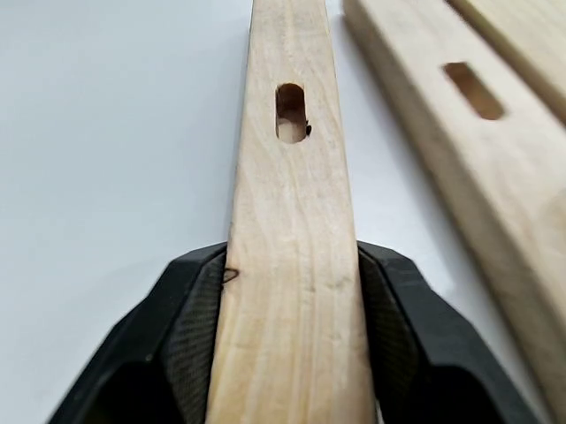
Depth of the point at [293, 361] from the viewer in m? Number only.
0.07
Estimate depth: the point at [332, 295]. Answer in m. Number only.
0.07
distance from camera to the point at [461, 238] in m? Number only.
0.10
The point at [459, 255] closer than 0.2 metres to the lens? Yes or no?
yes
